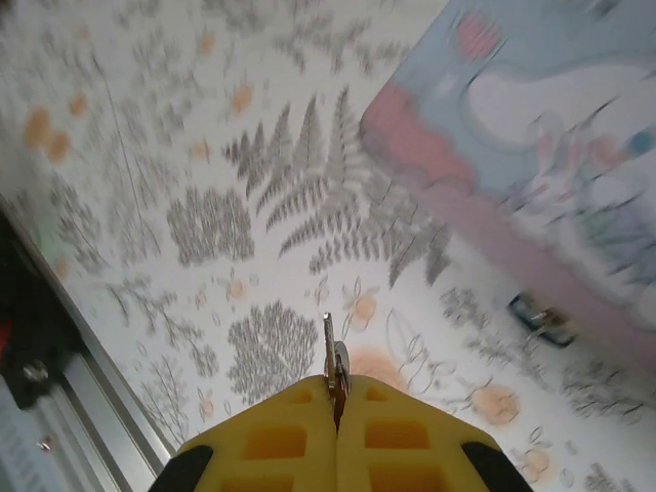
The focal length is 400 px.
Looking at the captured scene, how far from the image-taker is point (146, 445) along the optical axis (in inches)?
9.75

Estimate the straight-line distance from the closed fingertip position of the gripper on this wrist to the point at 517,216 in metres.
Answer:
0.070

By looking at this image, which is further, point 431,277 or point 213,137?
point 213,137

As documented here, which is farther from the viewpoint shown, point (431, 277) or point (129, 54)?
point (129, 54)

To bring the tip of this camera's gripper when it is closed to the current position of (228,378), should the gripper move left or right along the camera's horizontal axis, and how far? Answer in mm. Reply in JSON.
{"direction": "left", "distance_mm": 61}

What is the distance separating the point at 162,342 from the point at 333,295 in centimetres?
12.2

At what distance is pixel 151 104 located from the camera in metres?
0.290

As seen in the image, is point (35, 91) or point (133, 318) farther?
point (35, 91)

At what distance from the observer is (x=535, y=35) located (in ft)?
0.381

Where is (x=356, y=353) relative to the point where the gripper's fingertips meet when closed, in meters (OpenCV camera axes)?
(0.011, 0.019, 0.109)

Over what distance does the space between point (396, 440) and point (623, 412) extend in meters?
0.136

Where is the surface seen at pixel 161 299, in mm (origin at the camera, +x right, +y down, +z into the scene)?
(-110, 35, 259)

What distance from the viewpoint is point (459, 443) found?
0.063 metres

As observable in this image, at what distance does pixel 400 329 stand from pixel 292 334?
60mm

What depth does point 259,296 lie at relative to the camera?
230 mm

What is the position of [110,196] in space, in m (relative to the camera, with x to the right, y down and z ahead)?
(-0.163, -0.036, 0.293)

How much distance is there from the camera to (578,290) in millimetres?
104

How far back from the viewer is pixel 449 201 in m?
0.120

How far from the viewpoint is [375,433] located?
71 mm

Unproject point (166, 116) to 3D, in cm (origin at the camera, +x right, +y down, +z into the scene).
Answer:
(-11.6, -9.1, 28.1)

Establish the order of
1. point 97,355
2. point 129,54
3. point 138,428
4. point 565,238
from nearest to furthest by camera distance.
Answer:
point 565,238 → point 138,428 → point 97,355 → point 129,54

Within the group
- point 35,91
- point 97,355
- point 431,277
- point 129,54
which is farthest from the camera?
point 35,91

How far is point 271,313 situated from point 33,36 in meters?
0.363

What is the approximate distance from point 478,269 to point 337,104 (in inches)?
4.69

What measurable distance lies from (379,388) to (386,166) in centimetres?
7.3

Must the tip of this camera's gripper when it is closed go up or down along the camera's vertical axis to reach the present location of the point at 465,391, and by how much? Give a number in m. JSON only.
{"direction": "down", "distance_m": 0.030}

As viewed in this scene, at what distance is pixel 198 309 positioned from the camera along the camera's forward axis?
0.246m
